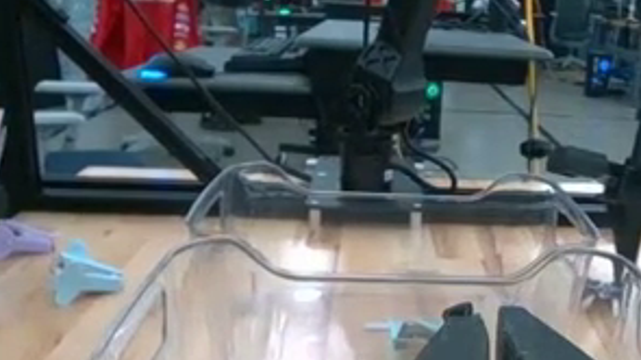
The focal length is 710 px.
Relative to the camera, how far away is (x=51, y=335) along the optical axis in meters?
0.53

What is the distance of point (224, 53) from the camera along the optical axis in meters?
1.46

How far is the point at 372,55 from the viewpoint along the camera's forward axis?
710mm

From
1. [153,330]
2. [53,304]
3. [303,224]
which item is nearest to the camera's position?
[153,330]

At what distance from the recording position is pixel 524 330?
9.0 centimetres

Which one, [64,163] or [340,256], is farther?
[64,163]

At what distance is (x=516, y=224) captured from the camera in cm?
73.7

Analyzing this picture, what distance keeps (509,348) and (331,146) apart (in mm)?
721

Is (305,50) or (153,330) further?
(305,50)

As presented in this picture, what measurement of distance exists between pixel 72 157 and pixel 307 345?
511 mm

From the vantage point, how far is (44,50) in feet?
2.67

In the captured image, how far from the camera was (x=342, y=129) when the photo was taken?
0.74m

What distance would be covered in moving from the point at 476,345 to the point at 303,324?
43.0 cm

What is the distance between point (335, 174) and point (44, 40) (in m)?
0.33

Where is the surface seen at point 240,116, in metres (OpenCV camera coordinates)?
(-0.128, -0.106, 1.224)

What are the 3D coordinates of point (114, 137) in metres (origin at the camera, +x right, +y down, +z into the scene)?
(-0.252, -0.051, 0.933)

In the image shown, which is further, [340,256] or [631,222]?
[340,256]

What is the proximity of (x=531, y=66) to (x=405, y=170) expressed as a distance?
1.652 ft

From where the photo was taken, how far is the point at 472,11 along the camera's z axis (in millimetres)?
1500

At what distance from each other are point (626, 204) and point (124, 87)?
49.2 centimetres

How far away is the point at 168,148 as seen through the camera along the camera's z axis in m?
0.74

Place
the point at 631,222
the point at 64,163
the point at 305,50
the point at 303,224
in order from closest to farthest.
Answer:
the point at 631,222, the point at 303,224, the point at 64,163, the point at 305,50

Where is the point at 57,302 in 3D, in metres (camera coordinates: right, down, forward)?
(-0.200, 0.096, 0.578)
